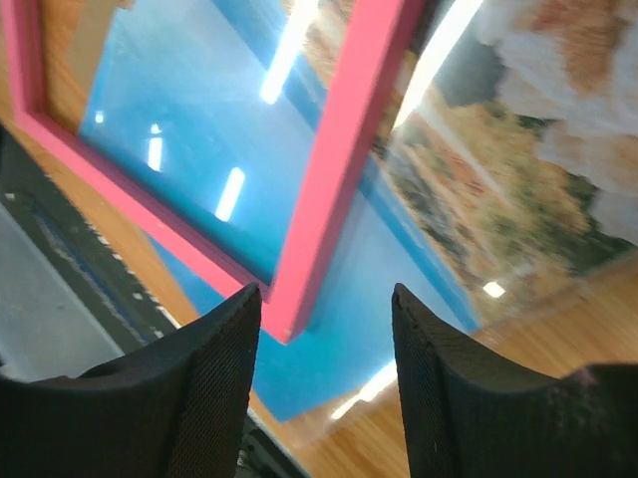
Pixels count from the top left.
[request] Of the surface at (239,430) and the surface at (201,358), which one is farther from the camera?
[reply] surface at (239,430)
[request] In the actual world, the surface at (609,328) is how far from the surface at (583,265)? I need it in centimeters. No need to be exact. Digits only.
[reply] 3
[request] depth of the surface at (515,51)
I need it in centimeters. No need to be exact. Digits only.
[reply] 17
[request] Who is nearer to the camera, the surface at (145,180) or the surface at (583,265)?
[reply] surface at (583,265)
[request] What's the camera's distance to the surface at (609,328)? I need it in centimeters. No need to be exact. Digits only.
[reply] 18
[request] What's the depth of the surface at (310,93) in this frame? I need it in centimeters. No need to be exact. Digits only.
[reply] 23
[request] How far would I have to move to get from the surface at (239,430) to the surface at (515,51) in a straight line? I need it in centimeters. No need to be exact. Digits only.
[reply] 17
